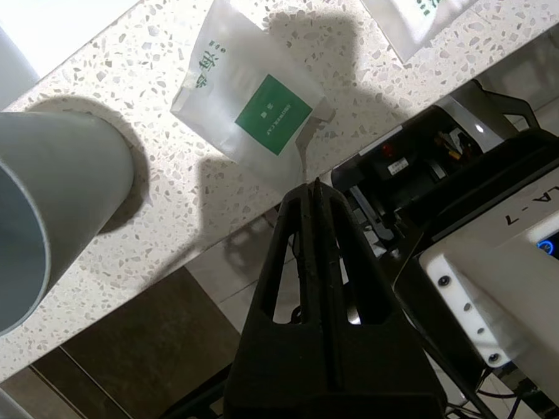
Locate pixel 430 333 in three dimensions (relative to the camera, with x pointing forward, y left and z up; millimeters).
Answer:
(352, -131, -108)

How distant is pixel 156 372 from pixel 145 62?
756 mm

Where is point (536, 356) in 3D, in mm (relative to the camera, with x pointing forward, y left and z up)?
(249, -159, -91)

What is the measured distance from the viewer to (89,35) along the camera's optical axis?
0.225 meters

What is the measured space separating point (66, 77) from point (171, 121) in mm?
58

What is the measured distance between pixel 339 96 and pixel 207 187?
3.53 inches

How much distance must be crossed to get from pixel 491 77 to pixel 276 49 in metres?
1.061

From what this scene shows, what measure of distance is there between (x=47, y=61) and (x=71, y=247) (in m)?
0.138

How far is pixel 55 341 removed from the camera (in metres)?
0.267

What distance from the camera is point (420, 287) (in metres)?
0.346

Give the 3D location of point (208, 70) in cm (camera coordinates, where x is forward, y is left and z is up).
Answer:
(19.9, 3.4, 6.7)

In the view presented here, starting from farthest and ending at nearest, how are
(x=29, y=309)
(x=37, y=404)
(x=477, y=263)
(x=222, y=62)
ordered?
(x=37, y=404) → (x=477, y=263) → (x=222, y=62) → (x=29, y=309)

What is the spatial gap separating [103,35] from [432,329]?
32.7cm

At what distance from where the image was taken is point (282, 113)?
20.1cm

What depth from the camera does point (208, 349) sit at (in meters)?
1.065

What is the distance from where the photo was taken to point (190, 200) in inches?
9.43

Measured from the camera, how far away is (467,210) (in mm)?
348

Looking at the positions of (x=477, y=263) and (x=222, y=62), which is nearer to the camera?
(x=222, y=62)

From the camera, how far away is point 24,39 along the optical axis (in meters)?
0.230

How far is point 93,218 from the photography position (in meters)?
0.168

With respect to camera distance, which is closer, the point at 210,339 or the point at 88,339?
the point at 88,339

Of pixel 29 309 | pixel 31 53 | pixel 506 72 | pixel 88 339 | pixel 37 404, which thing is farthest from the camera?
pixel 506 72

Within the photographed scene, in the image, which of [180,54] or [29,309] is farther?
[180,54]
